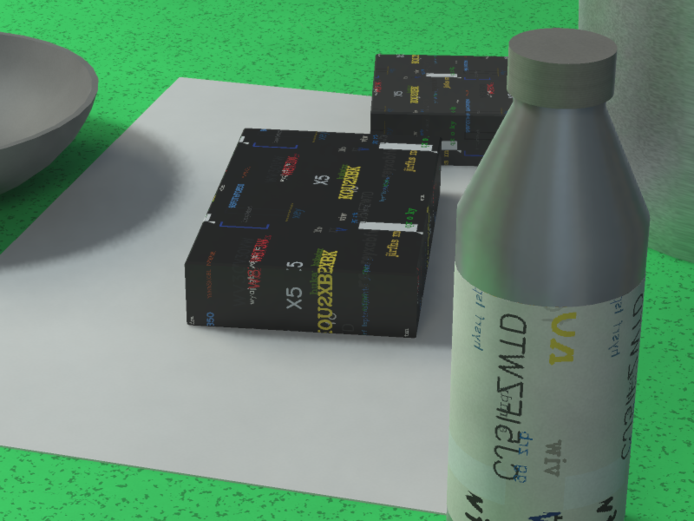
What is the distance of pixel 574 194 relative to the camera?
1.640 ft

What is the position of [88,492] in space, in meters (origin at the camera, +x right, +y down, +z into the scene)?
(-0.086, 0.077, 0.601)

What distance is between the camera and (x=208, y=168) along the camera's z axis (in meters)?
0.845

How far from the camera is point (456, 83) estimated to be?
2.859 feet

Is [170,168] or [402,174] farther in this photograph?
[170,168]

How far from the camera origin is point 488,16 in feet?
3.434

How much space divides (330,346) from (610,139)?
0.212 m

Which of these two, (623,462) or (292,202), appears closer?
(623,462)

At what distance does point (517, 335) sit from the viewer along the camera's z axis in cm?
51.4

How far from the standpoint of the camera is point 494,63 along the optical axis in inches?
35.31

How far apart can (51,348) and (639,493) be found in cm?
23.0

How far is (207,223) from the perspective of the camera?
0.724 metres

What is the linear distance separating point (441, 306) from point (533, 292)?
0.706 ft

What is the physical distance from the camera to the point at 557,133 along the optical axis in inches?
19.65

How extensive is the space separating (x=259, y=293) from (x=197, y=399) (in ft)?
0.194

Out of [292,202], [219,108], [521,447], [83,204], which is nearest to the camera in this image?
[521,447]

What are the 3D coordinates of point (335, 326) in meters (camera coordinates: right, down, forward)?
(-0.004, 0.026, 0.698)
